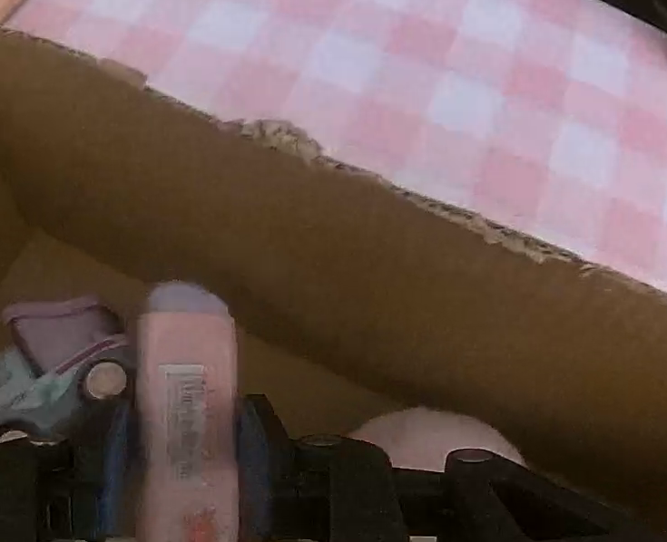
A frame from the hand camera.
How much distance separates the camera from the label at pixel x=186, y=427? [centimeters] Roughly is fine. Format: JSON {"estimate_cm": 12}
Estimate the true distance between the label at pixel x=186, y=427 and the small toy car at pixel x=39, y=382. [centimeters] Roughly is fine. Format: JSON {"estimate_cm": 6}
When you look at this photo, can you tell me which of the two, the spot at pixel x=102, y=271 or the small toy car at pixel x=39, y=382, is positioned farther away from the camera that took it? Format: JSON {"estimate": "spot at pixel x=102, y=271"}
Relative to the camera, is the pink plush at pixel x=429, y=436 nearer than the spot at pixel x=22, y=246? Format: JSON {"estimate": true}
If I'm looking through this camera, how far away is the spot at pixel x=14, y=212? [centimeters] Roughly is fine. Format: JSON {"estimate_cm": 21}
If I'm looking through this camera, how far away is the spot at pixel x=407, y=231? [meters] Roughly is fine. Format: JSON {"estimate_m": 0.12}
